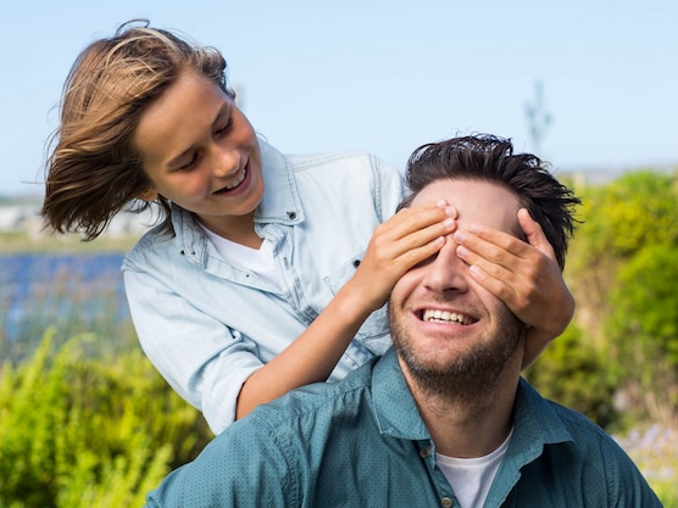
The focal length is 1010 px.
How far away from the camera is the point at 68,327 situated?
7.97 metres

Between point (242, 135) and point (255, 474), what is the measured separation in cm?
89

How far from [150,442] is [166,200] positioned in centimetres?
315

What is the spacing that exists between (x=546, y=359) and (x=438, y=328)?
6.40 meters

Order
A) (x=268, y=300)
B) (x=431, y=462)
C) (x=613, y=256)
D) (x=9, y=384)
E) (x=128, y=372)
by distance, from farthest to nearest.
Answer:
1. (x=613, y=256)
2. (x=128, y=372)
3. (x=9, y=384)
4. (x=268, y=300)
5. (x=431, y=462)

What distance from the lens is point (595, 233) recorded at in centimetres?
901

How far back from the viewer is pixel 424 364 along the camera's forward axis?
2164mm

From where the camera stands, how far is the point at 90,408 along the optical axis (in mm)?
5983

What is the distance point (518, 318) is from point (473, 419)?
9.7 inches

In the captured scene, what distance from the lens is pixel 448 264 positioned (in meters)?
2.12

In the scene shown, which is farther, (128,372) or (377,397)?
(128,372)

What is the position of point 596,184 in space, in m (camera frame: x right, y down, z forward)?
(2.76, -0.74, 10.75)

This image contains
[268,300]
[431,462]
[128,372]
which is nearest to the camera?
[431,462]

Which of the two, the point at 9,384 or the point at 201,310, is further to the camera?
the point at 9,384

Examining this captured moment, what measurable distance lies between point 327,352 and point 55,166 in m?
0.90

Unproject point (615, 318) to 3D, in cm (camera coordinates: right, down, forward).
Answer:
(227, 53, 826)

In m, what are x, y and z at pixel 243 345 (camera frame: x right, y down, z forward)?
(-0.25, 0.24, 2.64)

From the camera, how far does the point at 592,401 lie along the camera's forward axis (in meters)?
8.60

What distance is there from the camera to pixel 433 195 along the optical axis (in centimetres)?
235

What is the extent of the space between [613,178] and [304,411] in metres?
9.36

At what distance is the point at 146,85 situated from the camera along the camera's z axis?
8.03 feet

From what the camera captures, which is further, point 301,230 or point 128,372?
point 128,372

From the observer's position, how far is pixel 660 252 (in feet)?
26.1
